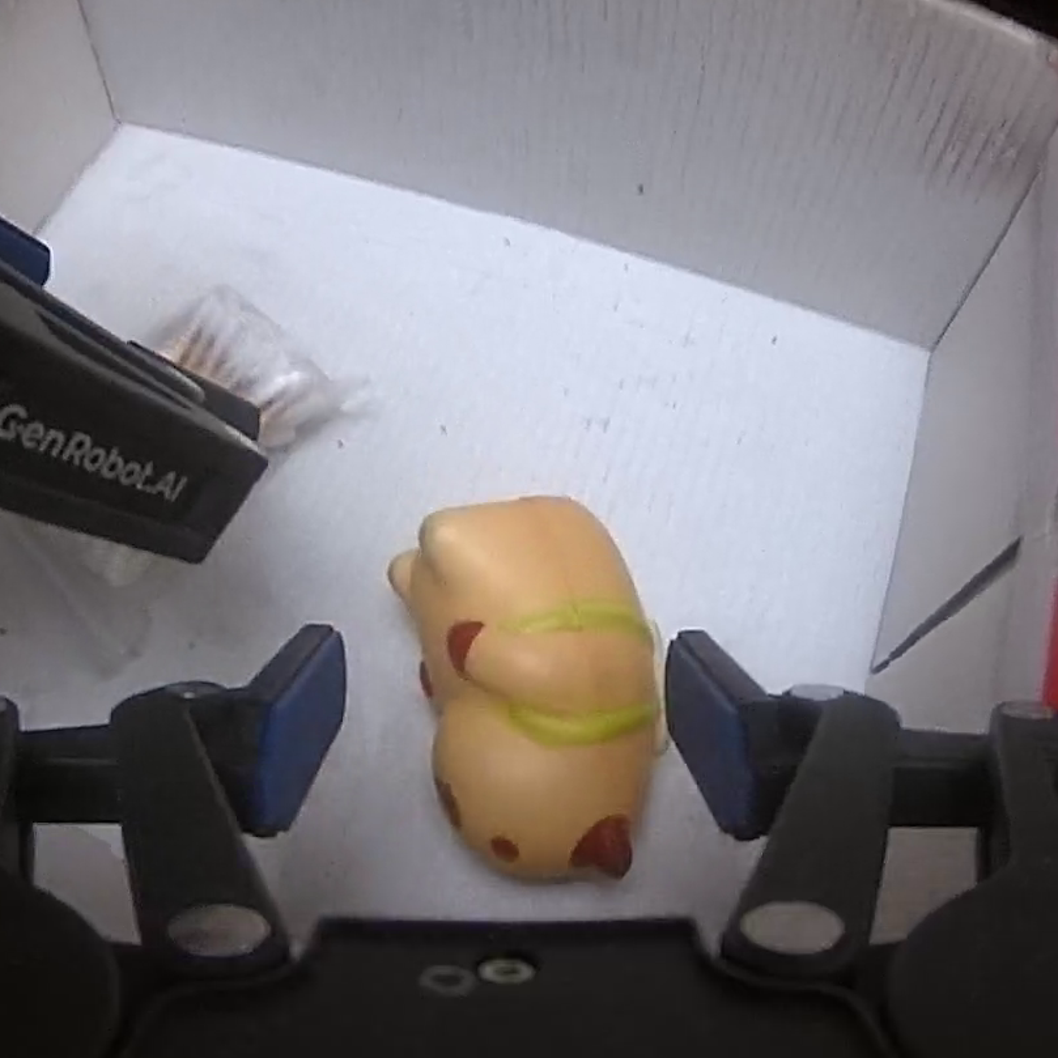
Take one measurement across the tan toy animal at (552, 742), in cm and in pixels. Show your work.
Actual span ≈ 7.3 cm
Endpoints: (498, 501), (584, 879)
Span in the image = √((584 - 498)² + (879 - 501)²) = 388 px
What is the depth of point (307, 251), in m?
0.273
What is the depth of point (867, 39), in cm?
19.2
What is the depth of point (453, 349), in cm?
25.8
